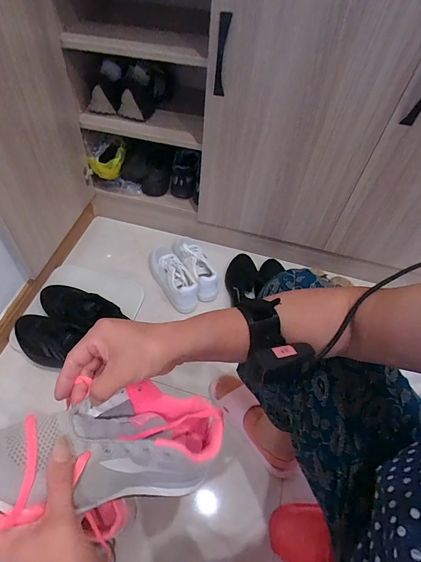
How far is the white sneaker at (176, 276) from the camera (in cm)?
101.3
